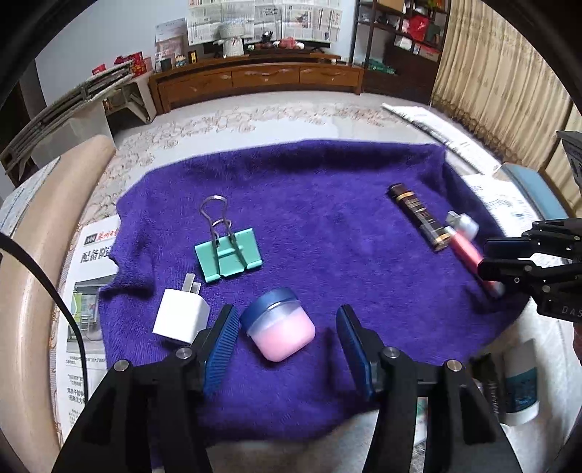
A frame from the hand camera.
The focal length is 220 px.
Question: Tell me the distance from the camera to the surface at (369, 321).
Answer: 13.5 cm

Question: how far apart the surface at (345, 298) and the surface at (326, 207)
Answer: 8.3 cm

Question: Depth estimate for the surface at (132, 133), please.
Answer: 124.6 cm

